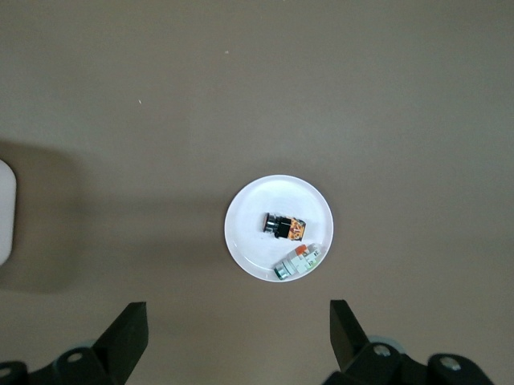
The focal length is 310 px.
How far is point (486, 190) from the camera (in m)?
0.544
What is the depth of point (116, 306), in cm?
55.2
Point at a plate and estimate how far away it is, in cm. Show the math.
Location: (286, 196)
Opposite edges: (225, 228), (332, 228)
Size in the image = 332 - 225 = 107 px
True size: about 18.5 cm
Depth = focal length * true size / size in the image = 310 * 18.5 / 107 = 53.6 cm
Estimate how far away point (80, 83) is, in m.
0.516
